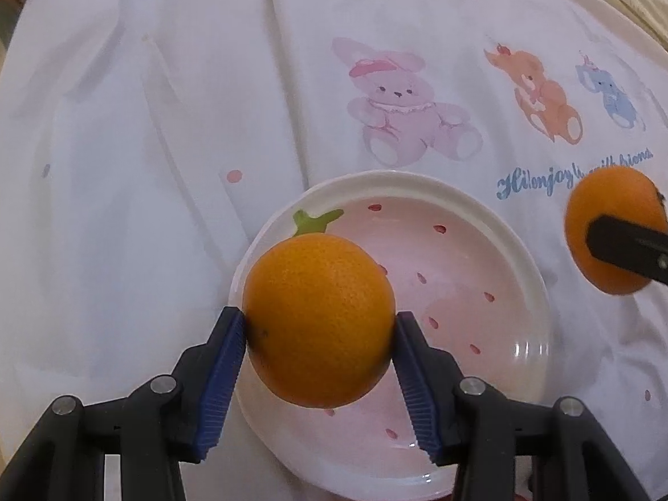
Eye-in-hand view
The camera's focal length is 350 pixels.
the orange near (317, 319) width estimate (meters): 0.048
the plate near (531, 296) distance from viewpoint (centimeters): 19.8
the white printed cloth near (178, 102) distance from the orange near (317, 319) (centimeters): 22.1
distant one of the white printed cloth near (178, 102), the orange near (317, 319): white printed cloth
